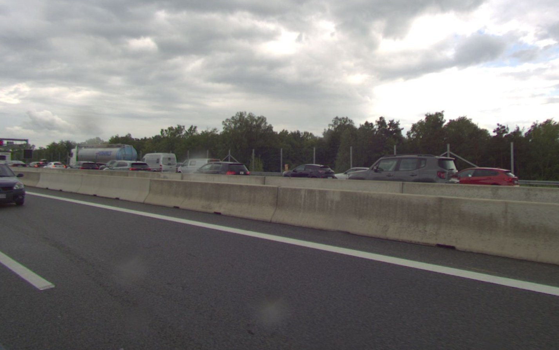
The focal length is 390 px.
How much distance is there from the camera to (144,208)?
12.3m

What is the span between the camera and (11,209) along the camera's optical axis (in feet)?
41.4

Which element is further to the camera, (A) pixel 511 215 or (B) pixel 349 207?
(B) pixel 349 207

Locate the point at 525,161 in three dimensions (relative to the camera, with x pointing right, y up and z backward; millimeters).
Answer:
(36778, 1939, -56597)

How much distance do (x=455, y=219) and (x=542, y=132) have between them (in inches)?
2570

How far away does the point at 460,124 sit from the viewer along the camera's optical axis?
237 ft

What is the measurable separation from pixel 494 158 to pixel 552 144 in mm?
8087

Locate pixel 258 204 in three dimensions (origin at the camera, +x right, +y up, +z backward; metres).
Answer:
(-0.49, -0.68, -9.42)

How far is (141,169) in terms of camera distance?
1095 inches

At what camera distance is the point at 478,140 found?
59.6 m

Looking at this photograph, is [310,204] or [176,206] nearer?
[310,204]

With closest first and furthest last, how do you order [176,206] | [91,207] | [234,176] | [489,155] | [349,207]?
[349,207], [176,206], [91,207], [234,176], [489,155]

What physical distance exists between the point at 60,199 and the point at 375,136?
207ft

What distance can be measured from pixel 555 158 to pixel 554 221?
63067mm

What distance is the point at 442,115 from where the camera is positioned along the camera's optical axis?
7325 centimetres

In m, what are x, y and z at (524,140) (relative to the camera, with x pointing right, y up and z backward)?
(37.16, 5.07, -57.10)

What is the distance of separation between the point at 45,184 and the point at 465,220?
2091cm

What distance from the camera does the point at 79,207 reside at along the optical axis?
1294cm

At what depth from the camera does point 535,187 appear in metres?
9.09

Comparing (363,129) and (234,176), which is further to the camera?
(363,129)

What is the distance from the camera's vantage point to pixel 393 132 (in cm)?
7552

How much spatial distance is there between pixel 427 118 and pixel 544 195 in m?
70.1

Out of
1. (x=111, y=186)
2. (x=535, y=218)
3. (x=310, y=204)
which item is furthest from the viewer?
(x=111, y=186)
